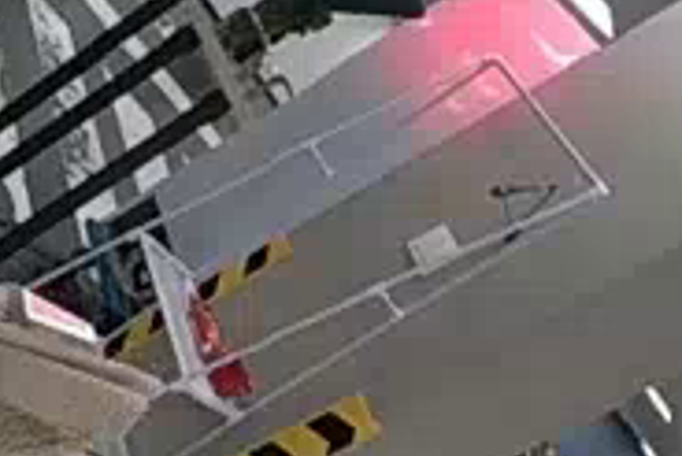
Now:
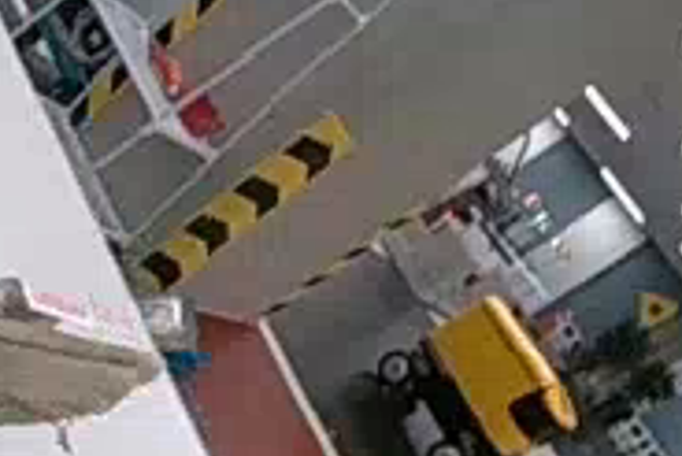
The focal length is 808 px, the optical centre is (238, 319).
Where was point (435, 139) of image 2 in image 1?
[464, 433]
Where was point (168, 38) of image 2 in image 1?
[212, 292]
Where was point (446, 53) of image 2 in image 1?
[481, 359]
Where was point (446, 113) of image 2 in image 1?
[477, 411]
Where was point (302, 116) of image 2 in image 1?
[330, 394]
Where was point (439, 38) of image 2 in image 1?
[475, 344]
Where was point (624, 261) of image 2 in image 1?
out of view
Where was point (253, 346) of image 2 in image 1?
out of view
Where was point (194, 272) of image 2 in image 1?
out of view
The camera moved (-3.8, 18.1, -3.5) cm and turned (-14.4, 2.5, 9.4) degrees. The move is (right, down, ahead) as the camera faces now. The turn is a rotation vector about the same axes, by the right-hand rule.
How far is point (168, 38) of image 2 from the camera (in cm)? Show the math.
Match in image 1: (212, 292)
Lens distortion: small
Corrected for the turn = (212, 292) rotated by (14.4, -2.5, -9.4) degrees = (153, 91)
Shift in y = 91 − 38 = 53 px
Pixels from centre = 91 − 319 = -228 px
Depth = (focal length × move down − pixels from centre × move ahead) ÷ shift = (808 × 18.1 − (-228) × (-3.5)) ÷ 53 = (14624.8 − 798) ÷ 53 = 13826.8 ÷ 53 = 260.9 cm
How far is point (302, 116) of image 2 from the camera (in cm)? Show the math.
Match in image 1: (330, 394)
Lens distortion: small
Corrected for the turn = (330, 394) rotated by (14.4, -2.5, -9.4) degrees = (289, 177)
Shift in y = 177 − 116 = 61 px
Pixels from centre = 177 − 319 = -142 px
Depth = (focal length × move down − pixels from centre × move ahead) ÷ shift = (808 × 18.1 − (-142) × (-3.5)) ÷ 61 = (14624.8 − 497) ÷ 61 = 14127.8 ÷ 61 = 231.6 cm
